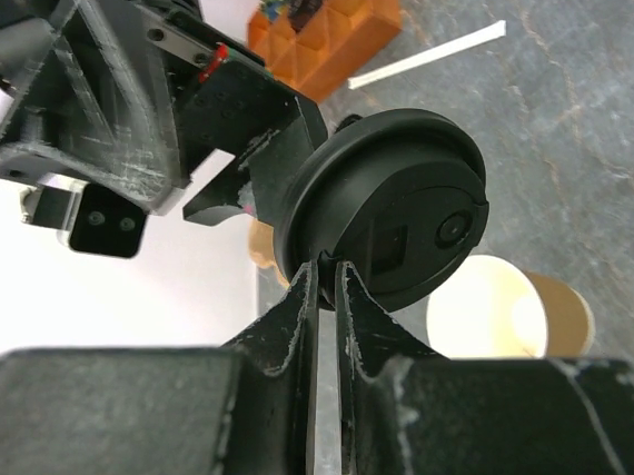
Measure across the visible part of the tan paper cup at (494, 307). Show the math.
Physical span ≈ 11.4 cm
Endpoints: (427, 307), (588, 307)
Span in pixels = 588 - 427 = 161 px
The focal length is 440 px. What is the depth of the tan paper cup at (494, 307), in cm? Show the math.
Distance from the camera = focal length · physical span / span in pixels = 440 · 11.4 / 161 = 31.2 cm
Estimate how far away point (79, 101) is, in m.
0.160
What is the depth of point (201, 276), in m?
0.725
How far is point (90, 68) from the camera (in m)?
0.151
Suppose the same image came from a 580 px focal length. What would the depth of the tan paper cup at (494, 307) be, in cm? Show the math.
Distance from the camera = focal length · physical span / span in pixels = 580 · 11.4 / 161 = 41.1 cm
